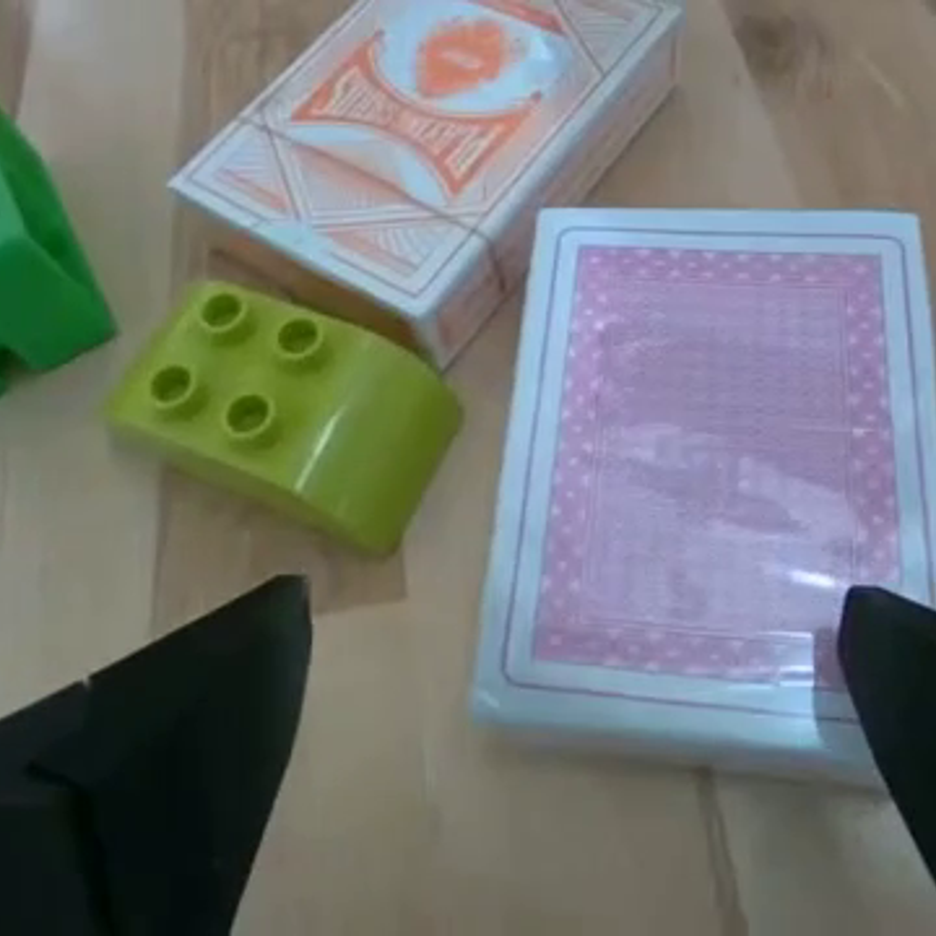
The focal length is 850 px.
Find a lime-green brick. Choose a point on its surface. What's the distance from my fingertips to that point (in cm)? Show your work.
Where the fingertips would meet: pixel (582, 615), depth ≈ 10.9 cm
Lime-green brick: pixel (284, 412), depth ≈ 14.0 cm
Ahead = object depth − fingertip depth = 14.0 − 10.9 = 3.1 cm
Right of the fingertips ≈ -4.6 cm
Down from the fingertips ≈ -2.8 cm
Straight-line distance = √(ahead² + right² + down²) = √(3.1² + (-4.6)² + (-2.8)²) = 6.2 cm
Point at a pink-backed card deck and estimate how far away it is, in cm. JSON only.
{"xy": [708, 482], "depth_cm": 12.5}
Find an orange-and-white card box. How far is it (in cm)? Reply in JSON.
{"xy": [427, 141], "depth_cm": 16.4}
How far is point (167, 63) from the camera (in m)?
0.215
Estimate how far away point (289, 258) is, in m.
0.160
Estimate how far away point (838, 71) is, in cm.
18.4
